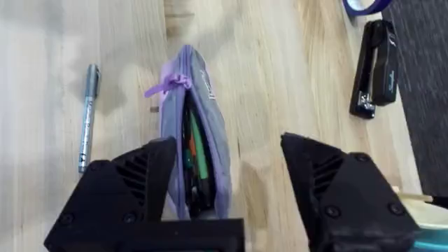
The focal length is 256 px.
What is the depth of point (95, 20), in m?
0.36
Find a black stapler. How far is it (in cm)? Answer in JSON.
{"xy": [375, 66], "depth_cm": 41.5}
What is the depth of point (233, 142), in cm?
37.6
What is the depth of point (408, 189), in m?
0.43
